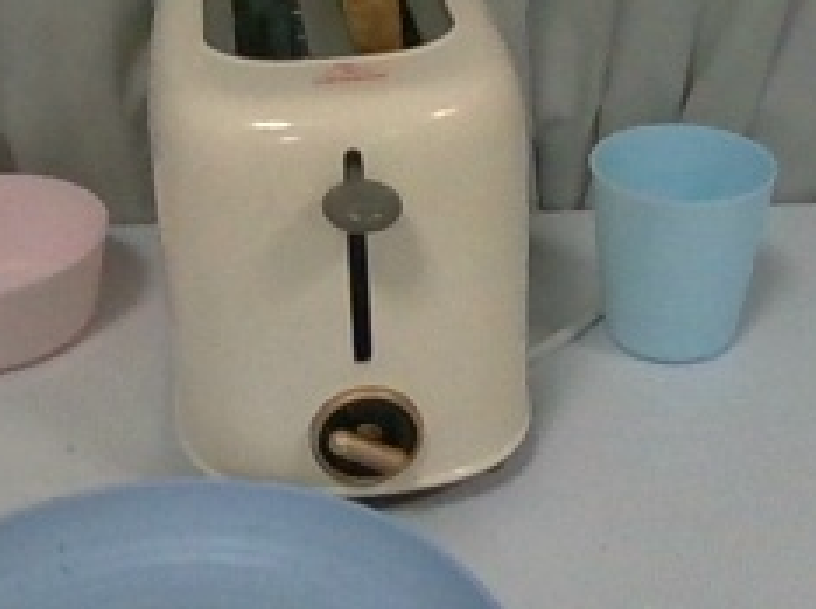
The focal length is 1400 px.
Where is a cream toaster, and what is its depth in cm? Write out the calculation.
Location: (341, 183)
Edges: (159, 211), (527, 211)
Apparent span = 527 - 159 = 368 px
Physical span ≈ 12.5 cm
Distance = focal length × physical span / apparent span = 1400 × 12.5 / 368 = 47.6 cm
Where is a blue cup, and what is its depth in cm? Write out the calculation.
Location: (667, 306)
Edges: (682, 124), (682, 362)
Apparent span = 362 - 124 = 238 px
Physical span ≈ 10.5 cm
Distance = focal length × physical span / apparent span = 1400 × 10.5 / 238 = 61.8 cm
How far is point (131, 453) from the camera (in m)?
0.556
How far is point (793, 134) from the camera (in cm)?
69.3
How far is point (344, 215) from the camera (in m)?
0.427
